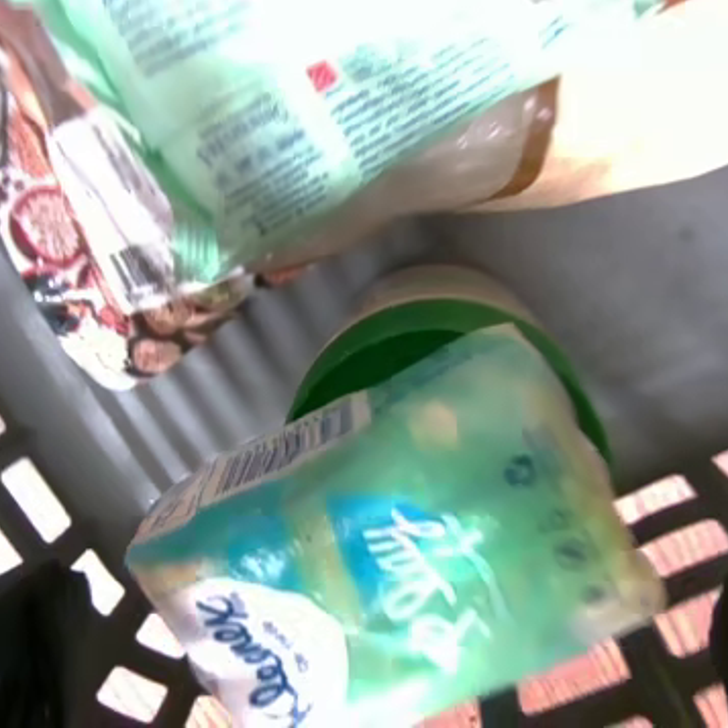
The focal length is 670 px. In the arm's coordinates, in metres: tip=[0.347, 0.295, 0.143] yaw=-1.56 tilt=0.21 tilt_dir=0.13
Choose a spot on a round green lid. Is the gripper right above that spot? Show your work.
Round green lid: pixel (392, 343)
Spot straight below the gripper: (388, 573)
Offset right in the image ≈ -0.001 m
Offset up in the image ≈ 0.029 m
Image right, in the arm's axes = (cos(yaw), sin(yaw)) = (cos(-1.56), sin(-1.56)) = (0.011, -1.000)
Image up, in the arm's axes = (-sin(yaw), cos(yaw)) = (1.000, 0.011)
Move = offset right × image right + offset up × image up = -0.001 × (0.011, -1.000) + 0.029 × (1.000, 0.011) = (0.029, 0.001) m
Goal = tip + move = (0.347, 0.295) + (0.029, 0.001) = (0.376, 0.296) m
Length of the move = √(0.029² + 0.001²) = 0.029 m
Lined up (within 0.02 m)? 0.029 ≥ 0.02, so no
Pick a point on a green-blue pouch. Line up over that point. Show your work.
Green-blue pouch: pixel (392, 545)
Spot straight below the gripper: (388, 573)
Offset right in the image ≈ 0.001 m
Offset up in the image ≈ 0.004 m
Image right, in the arm's axes = (cos(yaw), sin(yaw)) = (cos(-1.56), sin(-1.56)) = (0.011, -1.000)
Image up, in the arm's axes = (-sin(yaw), cos(yaw)) = (1.000, 0.011)
Move = offset right × image right + offset up × image up = 0.001 × (0.011, -1.000) + 0.004 × (1.000, 0.011) = (0.004, -0.001) m
Goal = tip + move = (0.347, 0.295) + (0.004, -0.001) = (0.351, 0.294) m
Length of the move = √(0.004² + (-0.001)²) = 0.004 m
Lined up to begin with (within 0.02 m)? 0.004 < 0.02, so yes
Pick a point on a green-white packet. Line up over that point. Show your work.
Green-white packet: pixel (290, 117)
Spot straight below the gripper: (388, 573)
Offset right in the image ≈ -0.022 m
Offset up in the image ≈ 0.070 m
Image right, in the arm's axes = (cos(yaw), sin(yaw)) = (cos(-1.56), sin(-1.56)) = (0.011, -1.000)
Image up, in the arm's axes = (-sin(yaw), cos(yaw)) = (1.000, 0.011)
Move = offset right × image right + offset up × image up = -0.022 × (0.011, -1.000) + 0.070 × (1.000, 0.011) = (0.070, 0.023) m
Goal = tip + move = (0.347, 0.295) + (0.070, 0.023) = (0.417, 0.318) m
Length of the move = √(0.070² + 0.023²) = 0.074 m
Lined up to begin with (within 0.02 m)? 0.074 ≥ 0.02, so no
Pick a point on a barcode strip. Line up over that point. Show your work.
Barcode strip: pixel (257, 468)
Spot straight below the gripper: (388, 573)
Offset right in the image ≈ -0.022 m
Offset up in the image ≈ 0.010 m
Image right, in the arm's axes = (cos(yaw), sin(yaw)) = (cos(-1.56), sin(-1.56)) = (0.011, -1.000)
Image up, in the arm's axes = (-sin(yaw), cos(yaw)) = (1.000, 0.011)
Move = offset right × image right + offset up × image up = -0.022 × (0.011, -1.000) + 0.010 × (1.000, 0.011) = (0.010, 0.022) m
Goal = tip + move = (0.347, 0.295) + (0.010, 0.022) = (0.357, 0.317) m
Length of the move = √(0.010² + 0.022²) = 0.024 m
Lined up to begin with (within 0.02 m)? 0.024 ≥ 0.02, so no
